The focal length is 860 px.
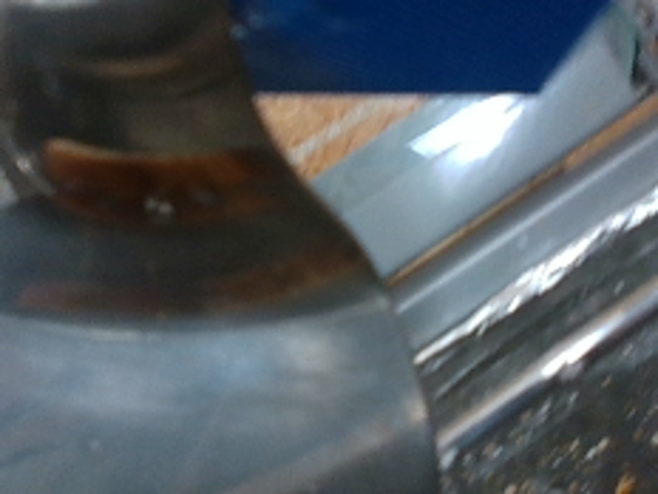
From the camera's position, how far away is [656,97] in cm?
16.1

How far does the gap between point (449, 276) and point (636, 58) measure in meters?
0.06

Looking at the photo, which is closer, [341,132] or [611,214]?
[611,214]

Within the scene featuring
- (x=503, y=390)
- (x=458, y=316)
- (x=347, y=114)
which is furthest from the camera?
(x=347, y=114)

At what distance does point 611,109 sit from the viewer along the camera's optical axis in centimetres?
16.2

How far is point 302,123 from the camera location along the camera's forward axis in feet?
0.74

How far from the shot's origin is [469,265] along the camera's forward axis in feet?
0.49

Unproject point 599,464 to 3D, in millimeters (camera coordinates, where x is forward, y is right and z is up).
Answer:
(171, 53, -42)

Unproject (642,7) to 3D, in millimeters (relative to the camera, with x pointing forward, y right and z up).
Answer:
(157, 56, 43)

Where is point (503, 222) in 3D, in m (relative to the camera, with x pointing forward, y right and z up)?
(0.154, 0.031, 0.004)

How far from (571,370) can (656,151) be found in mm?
67

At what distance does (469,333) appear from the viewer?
0.482 feet

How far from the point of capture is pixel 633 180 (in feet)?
0.50

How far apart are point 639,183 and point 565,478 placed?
5.9 centimetres

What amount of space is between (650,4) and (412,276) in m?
0.06

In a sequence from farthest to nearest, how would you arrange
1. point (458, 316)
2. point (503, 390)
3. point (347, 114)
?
1. point (347, 114)
2. point (458, 316)
3. point (503, 390)

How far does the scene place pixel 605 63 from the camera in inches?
6.39

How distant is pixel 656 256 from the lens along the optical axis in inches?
6.11

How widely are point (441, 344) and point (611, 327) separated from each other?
0.05 meters

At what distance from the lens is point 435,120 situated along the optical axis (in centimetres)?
16.3

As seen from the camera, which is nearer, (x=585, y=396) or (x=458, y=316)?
(x=458, y=316)

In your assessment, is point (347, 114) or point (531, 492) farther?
point (347, 114)

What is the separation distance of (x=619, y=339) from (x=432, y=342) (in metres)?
0.05
